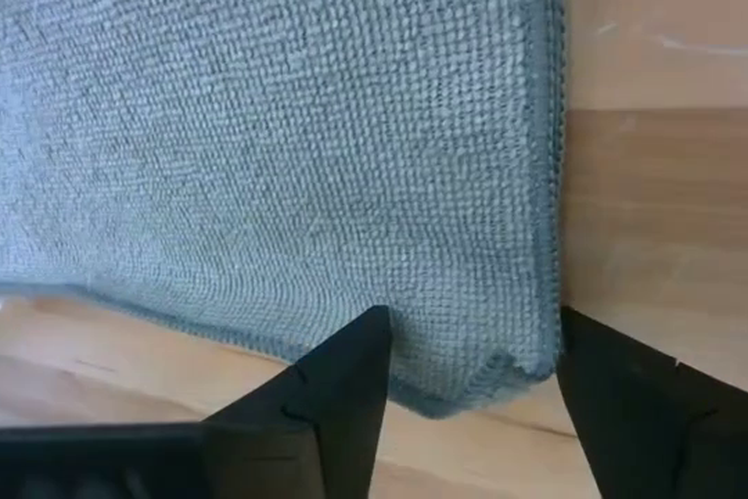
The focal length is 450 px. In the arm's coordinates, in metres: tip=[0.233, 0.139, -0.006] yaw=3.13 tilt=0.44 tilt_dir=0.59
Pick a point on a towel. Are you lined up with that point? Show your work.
Towel: pixel (477, 373)
Where the gripper would land: (481, 327)
Offset right in the image ≈ 0.000 m
Offset up in the image ≈ -0.013 m
Image right, in the arm's axes = (cos(yaw), sin(yaw)) = (cos(3.13), sin(3.13)) = (-1.000, 0.012)
Image up, in the arm's axes = (-sin(yaw), cos(yaw)) = (-0.012, -1.000)
Move = offset right · image right + offset up · image up = 0.000 · (-1.000, 0.012) + (-0.013) · (-0.012, -1.000) = (0.000, 0.013) m
New position = tip + move = (0.233, 0.139) + (0.000, 0.013) = (0.233, 0.152) m
Length of the move = √(0.000² + 0.013²) = 0.013 m
Lined up (within 0.02 m)? 0.013 < 0.02, so yes
